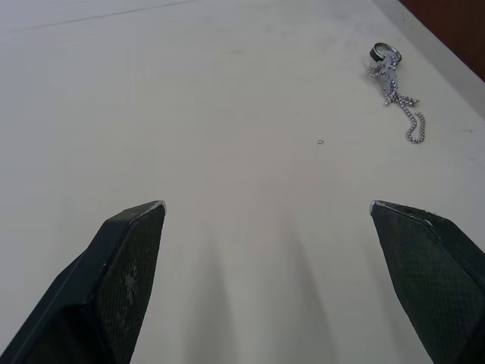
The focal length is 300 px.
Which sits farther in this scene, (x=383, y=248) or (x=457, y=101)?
(x=457, y=101)

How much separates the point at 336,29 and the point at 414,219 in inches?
8.43

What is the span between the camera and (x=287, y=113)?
19.4cm

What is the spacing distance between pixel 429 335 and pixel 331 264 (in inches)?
2.58

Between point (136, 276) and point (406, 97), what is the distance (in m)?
0.192

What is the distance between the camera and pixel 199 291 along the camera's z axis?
13.5 centimetres

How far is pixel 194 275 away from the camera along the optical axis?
139mm

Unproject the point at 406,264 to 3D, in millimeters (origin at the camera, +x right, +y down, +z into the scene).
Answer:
(44, 22, 80)

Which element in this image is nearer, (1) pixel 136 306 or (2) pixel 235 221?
(1) pixel 136 306

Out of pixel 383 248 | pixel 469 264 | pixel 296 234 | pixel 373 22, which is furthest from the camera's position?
pixel 373 22

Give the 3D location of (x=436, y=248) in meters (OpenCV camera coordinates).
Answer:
(0.044, 0.015, 0.067)

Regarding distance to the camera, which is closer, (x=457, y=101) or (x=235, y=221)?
(x=235, y=221)

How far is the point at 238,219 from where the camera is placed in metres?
0.155

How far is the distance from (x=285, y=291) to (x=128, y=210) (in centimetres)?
7.9

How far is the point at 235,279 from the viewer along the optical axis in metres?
0.137

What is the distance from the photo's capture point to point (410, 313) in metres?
0.079

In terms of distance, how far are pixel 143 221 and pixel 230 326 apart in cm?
7.1

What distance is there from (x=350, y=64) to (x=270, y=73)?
5.9 centimetres

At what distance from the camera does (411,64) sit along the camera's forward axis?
21.1cm

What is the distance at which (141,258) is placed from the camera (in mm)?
78

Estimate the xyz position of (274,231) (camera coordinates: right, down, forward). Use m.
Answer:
(0.016, 0.025, 0.149)

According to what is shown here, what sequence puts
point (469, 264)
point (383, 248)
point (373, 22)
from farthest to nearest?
1. point (373, 22)
2. point (383, 248)
3. point (469, 264)

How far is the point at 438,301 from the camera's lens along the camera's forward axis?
6.8cm
